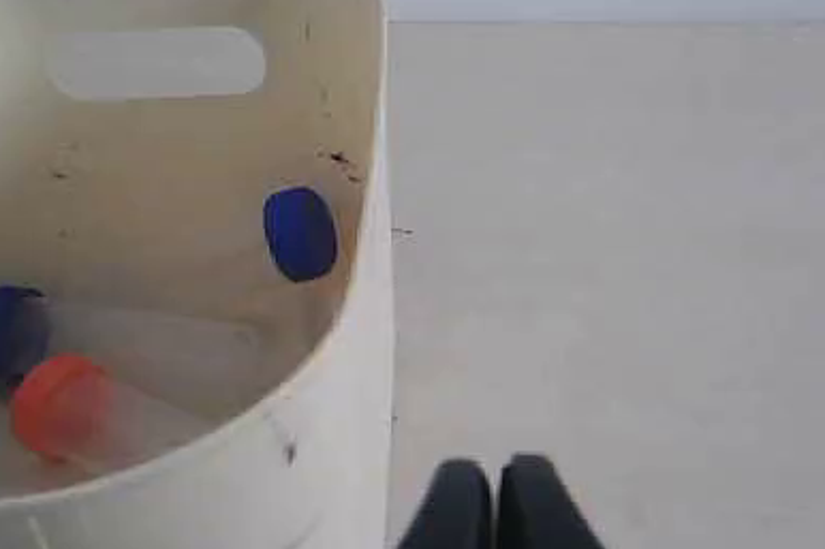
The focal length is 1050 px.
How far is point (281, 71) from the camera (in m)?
0.39
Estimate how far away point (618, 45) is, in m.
0.67
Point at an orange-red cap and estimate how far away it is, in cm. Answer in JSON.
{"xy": [60, 404], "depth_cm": 36.0}
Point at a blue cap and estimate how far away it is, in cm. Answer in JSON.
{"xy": [3, 332], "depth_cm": 39.0}
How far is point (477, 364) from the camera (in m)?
0.42
